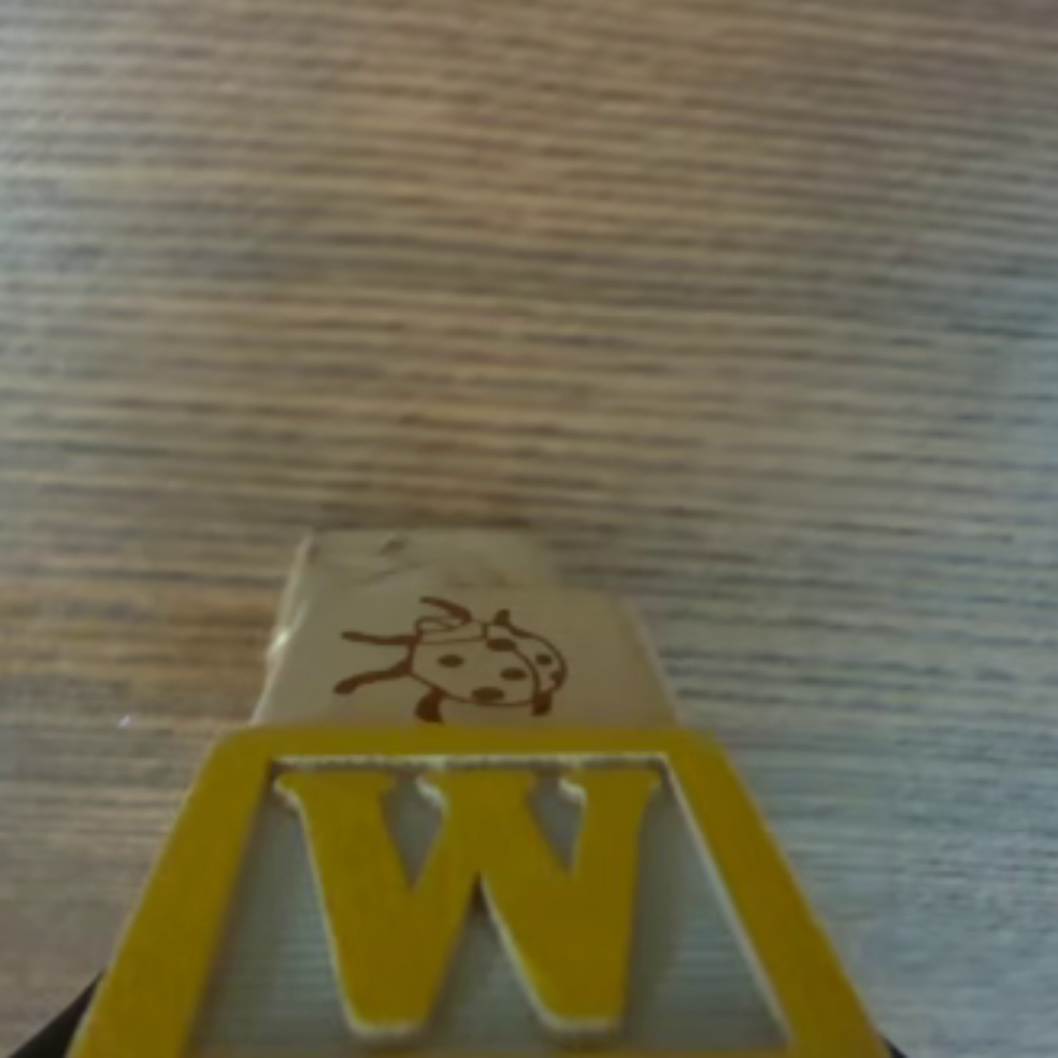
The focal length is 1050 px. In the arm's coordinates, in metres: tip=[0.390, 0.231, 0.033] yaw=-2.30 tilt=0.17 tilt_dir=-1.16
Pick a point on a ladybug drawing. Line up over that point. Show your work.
Ladybug drawing: at (482, 662)
Going straight down, the gripper lands at: (445, 664)
Error right in the image ≈ 0.001 m
Error up in the image ≈ 0.022 m
Image right, in the arm's axes = (cos(yaw), sin(yaw)) = (cos(-2.30), sin(-2.30)) = (-0.666, -0.746)
Image up, in the arm's axes = (-sin(yaw), cos(yaw)) = (0.746, -0.666)
Move = error right × image right + error up × image up = 0.001 × (-0.666, -0.746) + 0.022 × (0.746, -0.666) = (0.016, -0.015) m
Goal = tip + move = (0.390, 0.231) + (0.016, -0.015) = (0.406, 0.216) m
Length of the move = √(0.016² + (-0.015)²) = 0.022 m
Lined up before moving (within 0.02 m)? 0.022 ≥ 0.02, so no
